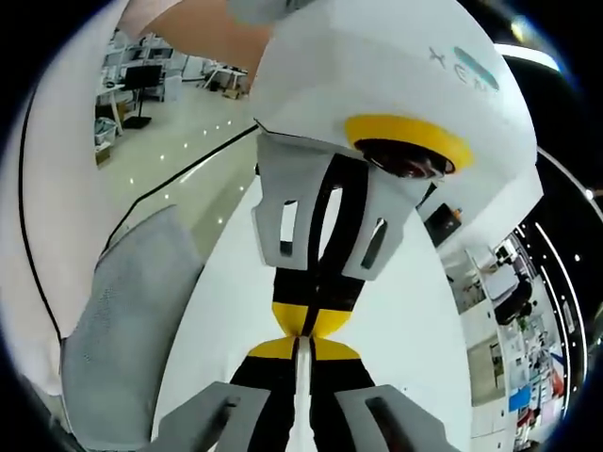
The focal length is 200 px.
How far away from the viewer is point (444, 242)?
218.9 cm

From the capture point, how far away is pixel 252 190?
62.9cm

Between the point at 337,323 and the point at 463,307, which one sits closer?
the point at 337,323

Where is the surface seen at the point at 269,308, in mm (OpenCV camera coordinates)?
(-71, 143, 408)

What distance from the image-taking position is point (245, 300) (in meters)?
0.392

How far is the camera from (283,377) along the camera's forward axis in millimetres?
63

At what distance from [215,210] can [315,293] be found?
199.3cm

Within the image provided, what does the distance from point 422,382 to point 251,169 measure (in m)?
2.838

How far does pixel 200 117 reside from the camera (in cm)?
290.1

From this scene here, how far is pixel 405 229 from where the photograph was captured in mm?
1048

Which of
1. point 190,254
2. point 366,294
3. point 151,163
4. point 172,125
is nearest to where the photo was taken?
point 190,254

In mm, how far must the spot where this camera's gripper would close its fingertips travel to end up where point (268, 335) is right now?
286

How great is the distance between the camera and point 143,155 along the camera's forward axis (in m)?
1.718

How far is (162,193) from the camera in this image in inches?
64.14

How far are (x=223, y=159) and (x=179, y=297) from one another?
261.8 cm

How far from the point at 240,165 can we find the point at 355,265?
282.1 centimetres

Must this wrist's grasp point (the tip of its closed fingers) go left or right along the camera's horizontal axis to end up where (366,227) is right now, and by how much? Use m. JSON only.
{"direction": "right", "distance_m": 0.019}

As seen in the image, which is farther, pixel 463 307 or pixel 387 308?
pixel 463 307

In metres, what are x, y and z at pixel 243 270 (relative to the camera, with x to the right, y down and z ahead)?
(-0.135, 0.065, 0.435)

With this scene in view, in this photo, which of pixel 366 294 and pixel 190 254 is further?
pixel 366 294

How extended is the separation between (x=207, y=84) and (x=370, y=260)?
20.167 feet

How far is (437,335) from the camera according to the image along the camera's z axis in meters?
0.599

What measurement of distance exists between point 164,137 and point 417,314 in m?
3.417

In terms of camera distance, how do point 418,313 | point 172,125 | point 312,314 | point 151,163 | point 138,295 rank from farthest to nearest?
point 172,125, point 151,163, point 418,313, point 138,295, point 312,314

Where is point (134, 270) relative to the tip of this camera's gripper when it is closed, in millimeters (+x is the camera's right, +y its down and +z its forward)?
(-276, -10, 99)

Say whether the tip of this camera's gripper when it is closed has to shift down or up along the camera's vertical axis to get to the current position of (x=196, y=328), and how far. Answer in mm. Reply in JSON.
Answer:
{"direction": "down", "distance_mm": 105}

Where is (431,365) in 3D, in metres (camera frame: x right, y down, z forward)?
(0.450, 0.435, 0.487)
